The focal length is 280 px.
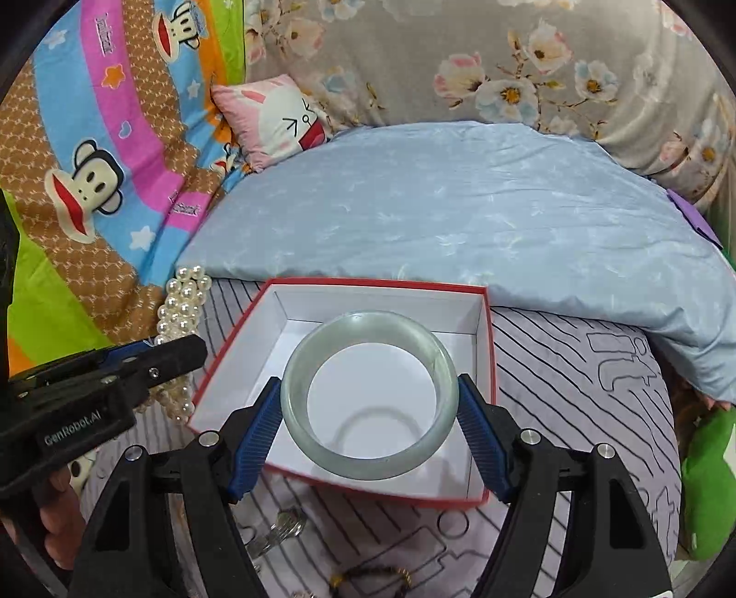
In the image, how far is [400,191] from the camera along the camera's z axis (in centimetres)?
48.5

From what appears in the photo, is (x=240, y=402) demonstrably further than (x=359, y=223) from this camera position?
No

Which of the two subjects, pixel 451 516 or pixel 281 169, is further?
pixel 281 169

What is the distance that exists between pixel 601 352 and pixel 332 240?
0.373 m

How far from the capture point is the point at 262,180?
26.42 inches

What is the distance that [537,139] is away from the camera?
25.68 inches

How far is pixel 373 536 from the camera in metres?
0.164

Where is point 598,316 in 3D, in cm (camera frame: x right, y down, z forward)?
(26.4, 0.7, 25.2)

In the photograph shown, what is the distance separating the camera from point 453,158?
60.1 centimetres

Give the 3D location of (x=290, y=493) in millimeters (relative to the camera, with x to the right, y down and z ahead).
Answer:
(-66, 153, 195)

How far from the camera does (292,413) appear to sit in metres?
0.097

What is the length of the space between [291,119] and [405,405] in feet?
2.982

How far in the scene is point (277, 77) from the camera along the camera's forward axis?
0.741m

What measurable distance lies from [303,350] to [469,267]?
0.251 metres

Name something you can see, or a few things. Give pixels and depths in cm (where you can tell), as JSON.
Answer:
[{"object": "pale bangle", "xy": [295, 396]}, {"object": "bed", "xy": [598, 391], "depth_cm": 20.2}, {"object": "open red box", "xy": [488, 368], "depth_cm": 19.3}]

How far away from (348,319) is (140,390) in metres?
0.090

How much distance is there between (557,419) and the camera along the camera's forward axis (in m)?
0.199

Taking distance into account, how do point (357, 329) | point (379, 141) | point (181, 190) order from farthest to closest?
point (379, 141), point (181, 190), point (357, 329)
